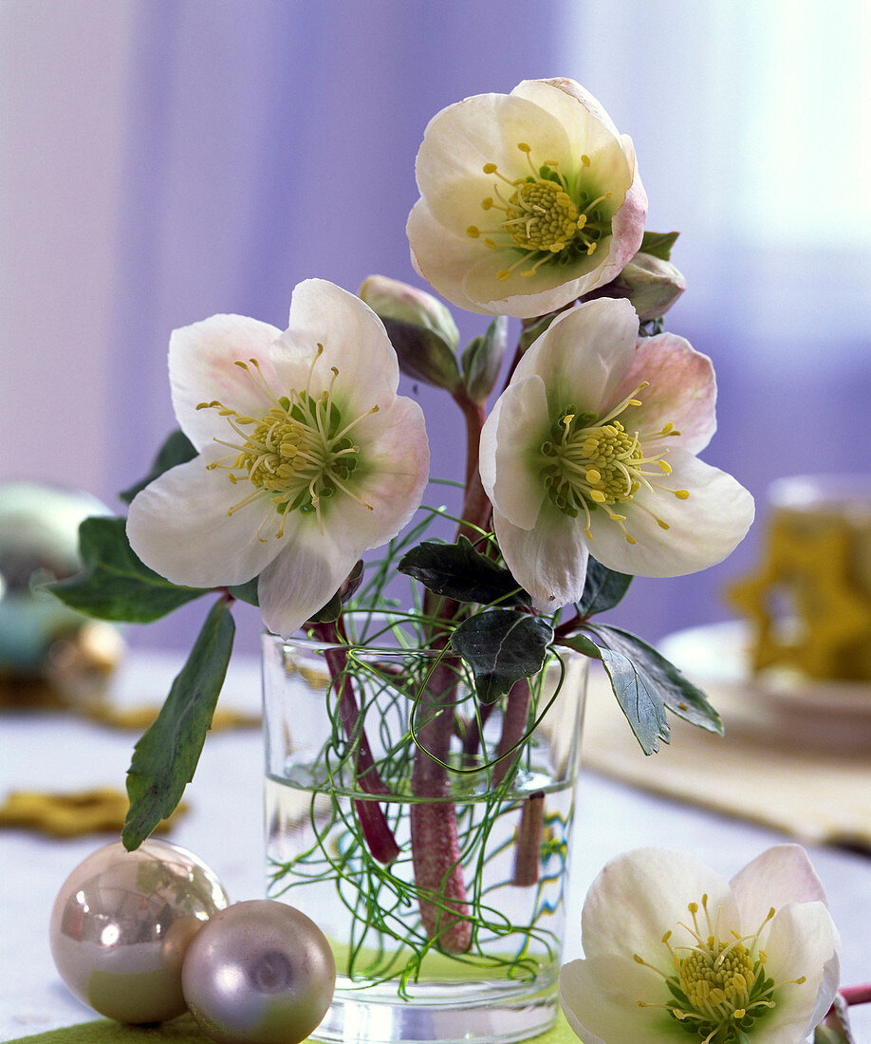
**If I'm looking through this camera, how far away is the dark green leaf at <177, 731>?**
About 44.1 centimetres.

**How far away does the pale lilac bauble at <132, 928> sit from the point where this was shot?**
46.7 centimetres or so.

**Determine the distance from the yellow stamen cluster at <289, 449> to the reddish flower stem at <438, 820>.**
Around 9.6 centimetres.

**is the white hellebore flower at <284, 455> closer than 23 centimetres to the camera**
nope

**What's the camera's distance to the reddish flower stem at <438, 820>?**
45.0 centimetres or so.

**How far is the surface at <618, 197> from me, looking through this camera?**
It's about 41.6 centimetres away.

